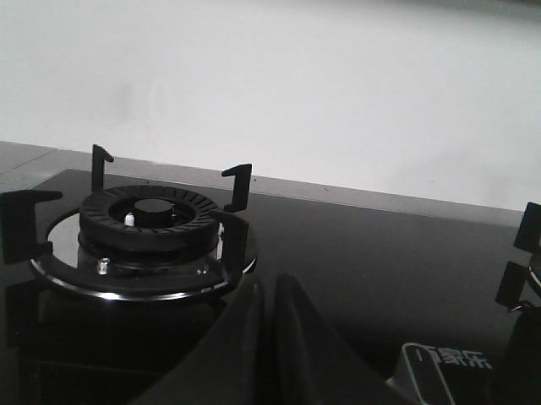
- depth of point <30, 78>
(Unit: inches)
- 22.1 inches from the camera.
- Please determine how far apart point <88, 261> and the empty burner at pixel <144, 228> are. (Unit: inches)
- Roughly 1.7 inches.
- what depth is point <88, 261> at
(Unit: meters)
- 0.292 meters, roughly.
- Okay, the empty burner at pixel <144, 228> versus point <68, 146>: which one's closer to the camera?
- Looks like the empty burner at pixel <144, 228>.
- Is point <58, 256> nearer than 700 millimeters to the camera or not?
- Yes.
